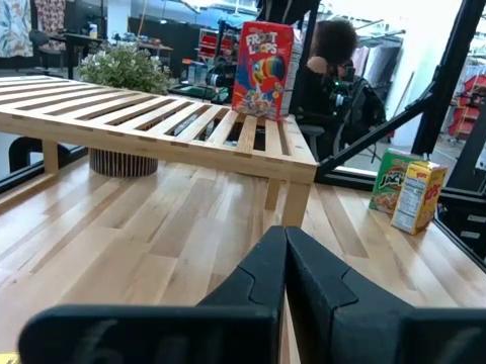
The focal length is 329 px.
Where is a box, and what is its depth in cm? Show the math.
Position in the image: (260, 68)
Edges: (260, 116), (273, 23)
Size in the image = sqrt((273 - 260)^2 + (116 - 23)^2) = 94 px
True size: about 11.4 cm
Distance = focal length * true size / size in the image = 329 * 11.4 / 94 = 39.9 cm
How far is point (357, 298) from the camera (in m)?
0.060
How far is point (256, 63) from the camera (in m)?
0.422
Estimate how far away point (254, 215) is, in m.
0.553
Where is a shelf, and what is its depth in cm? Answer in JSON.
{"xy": [115, 105], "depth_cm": 37.6}
